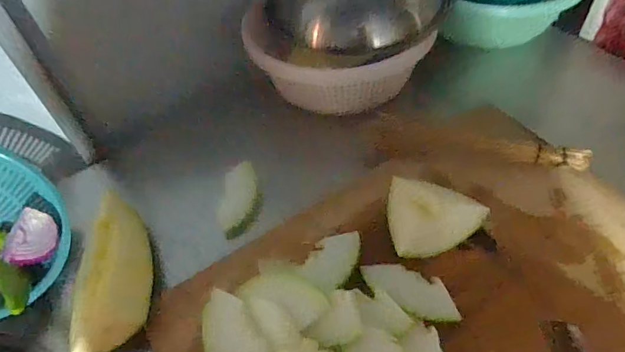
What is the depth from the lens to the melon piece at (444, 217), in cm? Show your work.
Edge pixels: (386, 213), (489, 213)
True size across the line of sight ~ 14.1 cm
Apparent size = 489 - 386 = 103 px
Focal length ~ 430 px
Distance = focal length * true size / apparent size = 430 * 14.1 / 103 = 58.9 cm
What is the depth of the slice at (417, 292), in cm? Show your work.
Edge pixels: (361, 274), (457, 308)
True size across the line of sight ~ 13.1 cm
Apparent size = sqrt((457 - 361)**2 + (308 - 274)**2) = 102 px
Distance = focal length * true size / apparent size = 430 * 13.1 / 102 = 55.2 cm
